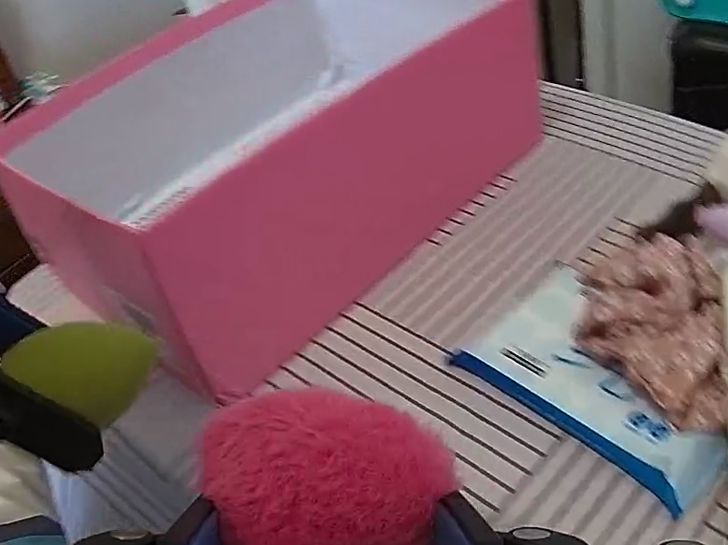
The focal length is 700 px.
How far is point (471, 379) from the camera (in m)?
0.311
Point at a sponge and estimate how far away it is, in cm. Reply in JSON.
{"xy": [89, 369], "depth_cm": 21.3}
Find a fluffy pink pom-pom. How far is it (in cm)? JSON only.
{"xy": [323, 483], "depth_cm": 13.2}
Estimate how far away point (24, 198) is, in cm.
34.9
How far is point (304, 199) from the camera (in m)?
0.307
